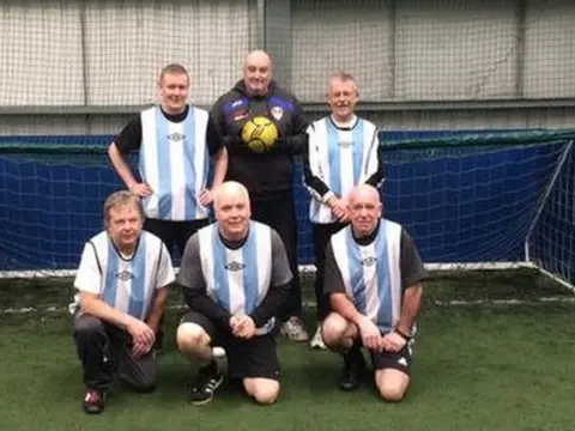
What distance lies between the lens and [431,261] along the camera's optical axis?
6.06 m

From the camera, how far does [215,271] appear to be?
3562 mm

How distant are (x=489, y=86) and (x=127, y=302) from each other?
5.01 metres

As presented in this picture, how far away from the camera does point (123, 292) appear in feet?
11.9

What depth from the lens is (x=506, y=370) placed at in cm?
395

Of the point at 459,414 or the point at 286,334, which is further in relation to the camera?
the point at 286,334

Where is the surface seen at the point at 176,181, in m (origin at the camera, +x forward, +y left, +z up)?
(4.18, 0.54, 0.17)

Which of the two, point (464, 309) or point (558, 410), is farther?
point (464, 309)

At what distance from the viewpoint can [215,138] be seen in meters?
4.23

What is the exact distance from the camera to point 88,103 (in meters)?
7.50

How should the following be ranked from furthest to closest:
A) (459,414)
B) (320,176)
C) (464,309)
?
(464,309) → (320,176) → (459,414)

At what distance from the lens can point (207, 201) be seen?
4.20 metres

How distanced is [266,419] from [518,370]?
1265mm

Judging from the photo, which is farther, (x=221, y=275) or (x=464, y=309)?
(x=464, y=309)

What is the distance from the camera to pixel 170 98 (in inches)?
161

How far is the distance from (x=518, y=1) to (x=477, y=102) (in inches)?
38.3

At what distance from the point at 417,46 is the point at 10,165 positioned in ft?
12.3

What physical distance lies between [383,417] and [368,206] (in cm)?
84

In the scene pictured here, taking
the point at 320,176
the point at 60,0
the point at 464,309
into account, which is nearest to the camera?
the point at 320,176

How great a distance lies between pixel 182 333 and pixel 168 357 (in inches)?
29.9

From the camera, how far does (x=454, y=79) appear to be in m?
7.68

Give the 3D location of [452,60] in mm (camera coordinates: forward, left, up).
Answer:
(7669, -1449, 1365)

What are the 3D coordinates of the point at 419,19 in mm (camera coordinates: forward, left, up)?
(7651, -1162, 1721)
